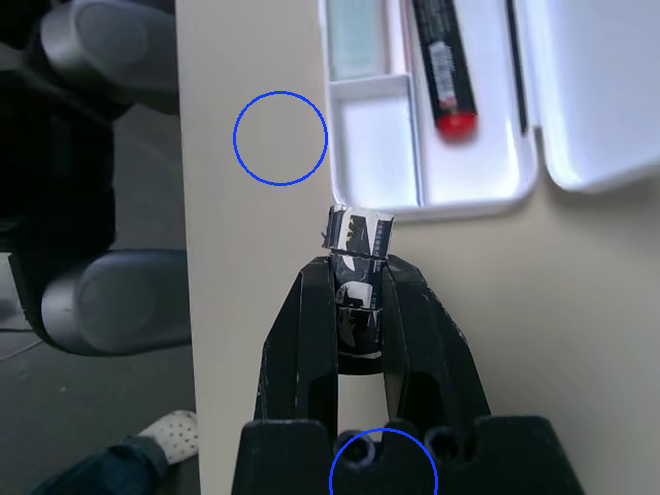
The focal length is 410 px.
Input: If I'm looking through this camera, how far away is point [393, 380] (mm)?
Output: 93 millimetres
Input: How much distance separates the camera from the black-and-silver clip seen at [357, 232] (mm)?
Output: 117 millimetres
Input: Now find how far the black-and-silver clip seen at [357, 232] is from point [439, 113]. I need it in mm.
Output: 91 millimetres
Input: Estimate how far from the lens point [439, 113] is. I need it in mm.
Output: 178 millimetres
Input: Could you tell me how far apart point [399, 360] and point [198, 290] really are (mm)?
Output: 132 millimetres
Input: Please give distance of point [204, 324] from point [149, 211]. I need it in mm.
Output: 872 millimetres
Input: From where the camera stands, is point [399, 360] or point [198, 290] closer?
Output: point [399, 360]
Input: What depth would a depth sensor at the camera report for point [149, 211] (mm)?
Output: 976 millimetres
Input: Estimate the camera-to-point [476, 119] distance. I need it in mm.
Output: 176 millimetres
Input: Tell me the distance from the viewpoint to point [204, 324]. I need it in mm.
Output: 193 millimetres
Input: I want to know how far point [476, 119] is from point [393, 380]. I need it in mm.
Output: 130 millimetres
